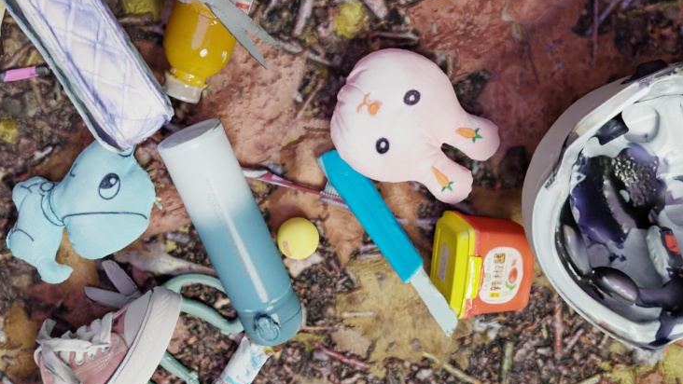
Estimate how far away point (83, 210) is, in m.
0.803
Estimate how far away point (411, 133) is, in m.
0.764
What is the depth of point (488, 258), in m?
0.761
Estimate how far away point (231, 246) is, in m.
0.768
